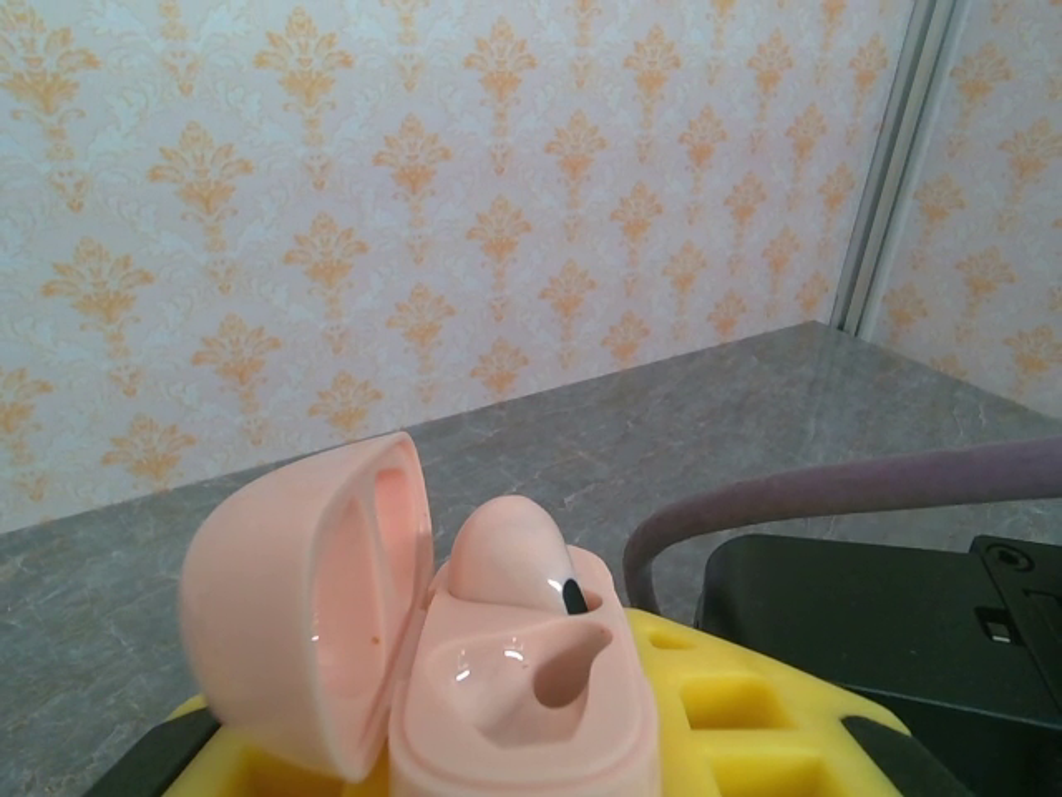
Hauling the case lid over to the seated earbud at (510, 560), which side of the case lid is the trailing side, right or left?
left
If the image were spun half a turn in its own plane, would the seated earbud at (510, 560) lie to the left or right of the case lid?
left
